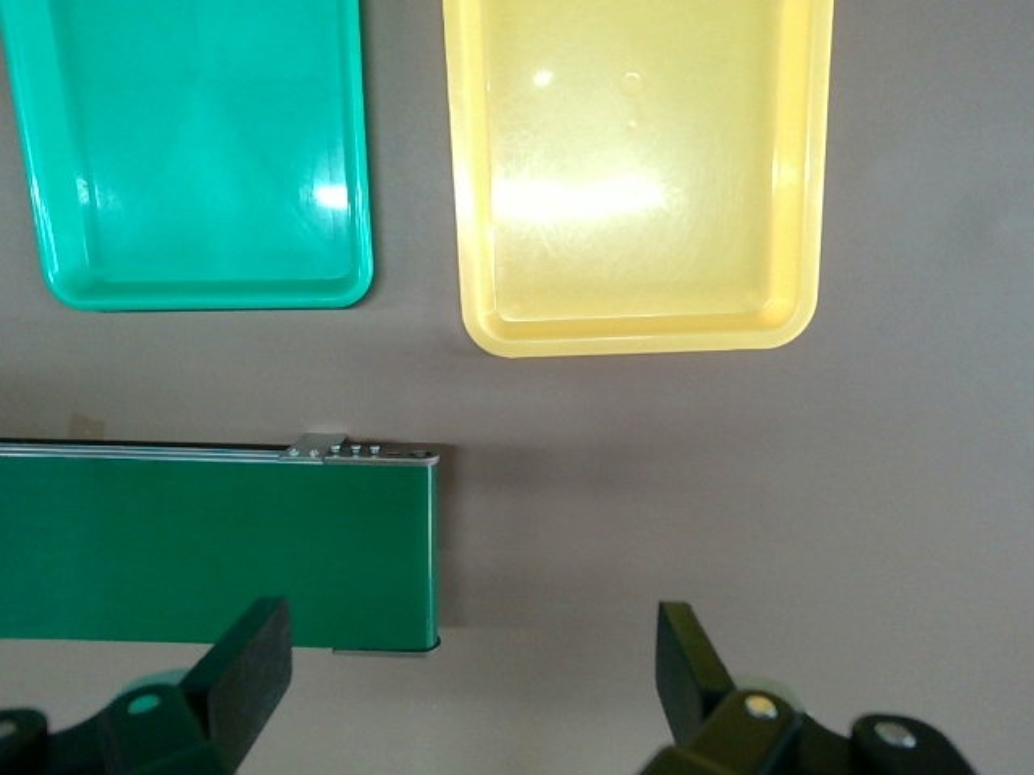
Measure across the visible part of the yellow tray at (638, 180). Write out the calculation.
Physical span: about 26.6 cm
Edge pixels: (454, 179), (823, 179)
Span in pixels = 823 - 454 = 369 px
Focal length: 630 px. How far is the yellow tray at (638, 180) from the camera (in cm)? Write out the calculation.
Distance from the camera = focal length * physical span / span in pixels = 630 * 26.6 / 369 = 45.4 cm
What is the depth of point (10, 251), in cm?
49.1
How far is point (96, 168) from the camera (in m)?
0.477
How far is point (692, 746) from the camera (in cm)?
9.2
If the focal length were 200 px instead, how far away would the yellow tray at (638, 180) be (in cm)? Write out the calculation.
Distance from the camera = focal length * physical span / span in pixels = 200 * 26.6 / 369 = 14.4 cm
